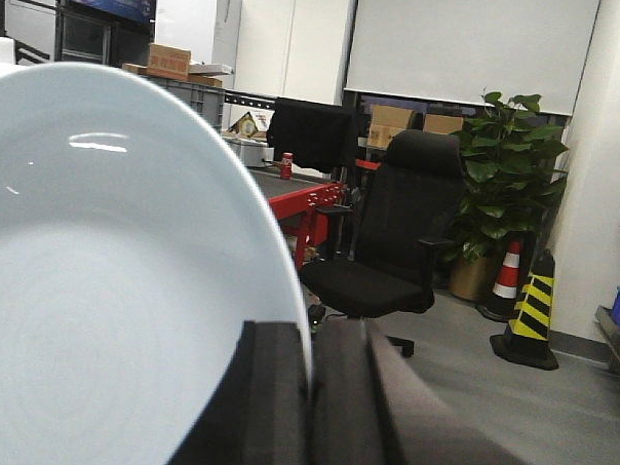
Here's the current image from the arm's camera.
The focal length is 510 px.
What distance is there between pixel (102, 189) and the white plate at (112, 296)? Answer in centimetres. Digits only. 3.6
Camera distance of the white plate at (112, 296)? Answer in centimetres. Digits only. 16.5
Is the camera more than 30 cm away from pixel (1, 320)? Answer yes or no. No
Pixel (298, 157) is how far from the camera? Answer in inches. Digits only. 106.4
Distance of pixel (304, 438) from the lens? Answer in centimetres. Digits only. 8.1
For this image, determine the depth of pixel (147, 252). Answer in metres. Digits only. 0.165
